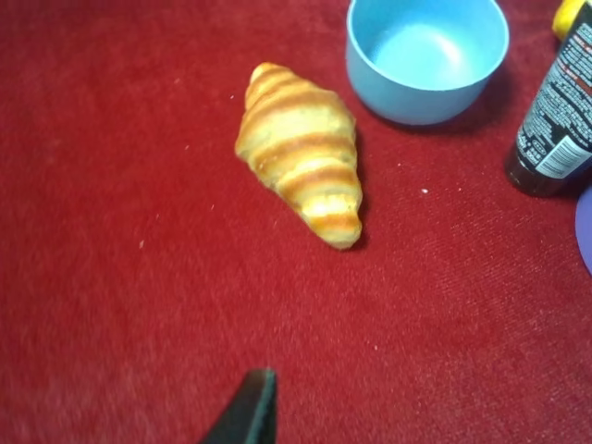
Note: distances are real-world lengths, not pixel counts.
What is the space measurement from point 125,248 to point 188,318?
61 mm

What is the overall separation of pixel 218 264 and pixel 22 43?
0.744ft

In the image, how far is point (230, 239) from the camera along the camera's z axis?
35.8 centimetres

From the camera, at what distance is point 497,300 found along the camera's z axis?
0.350m

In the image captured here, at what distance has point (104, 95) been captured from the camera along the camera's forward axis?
0.398 meters

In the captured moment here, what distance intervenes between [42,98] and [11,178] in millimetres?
64

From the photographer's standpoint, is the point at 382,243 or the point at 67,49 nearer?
the point at 382,243

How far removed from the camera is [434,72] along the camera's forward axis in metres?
0.411

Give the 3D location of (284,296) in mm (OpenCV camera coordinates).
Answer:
(-10, 44, 344)

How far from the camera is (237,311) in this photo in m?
0.339

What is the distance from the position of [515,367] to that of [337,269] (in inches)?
4.69

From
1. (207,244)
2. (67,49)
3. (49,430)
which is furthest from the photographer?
(67,49)

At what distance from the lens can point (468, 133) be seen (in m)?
0.399

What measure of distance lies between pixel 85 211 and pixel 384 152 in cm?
20.2

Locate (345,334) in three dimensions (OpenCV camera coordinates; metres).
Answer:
(0.027, 0.066, 0.336)

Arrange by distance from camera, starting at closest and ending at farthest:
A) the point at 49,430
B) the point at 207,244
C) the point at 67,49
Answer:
1. the point at 49,430
2. the point at 207,244
3. the point at 67,49

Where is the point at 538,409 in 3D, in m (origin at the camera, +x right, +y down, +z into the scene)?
(0.136, 0.106, 0.324)

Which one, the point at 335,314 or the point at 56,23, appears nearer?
the point at 335,314

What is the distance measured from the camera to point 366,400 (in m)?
0.322

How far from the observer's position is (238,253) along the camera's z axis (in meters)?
0.354

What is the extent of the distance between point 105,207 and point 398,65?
0.750ft

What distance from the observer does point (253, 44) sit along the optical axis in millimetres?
423

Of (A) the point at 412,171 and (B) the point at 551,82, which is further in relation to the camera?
(A) the point at 412,171
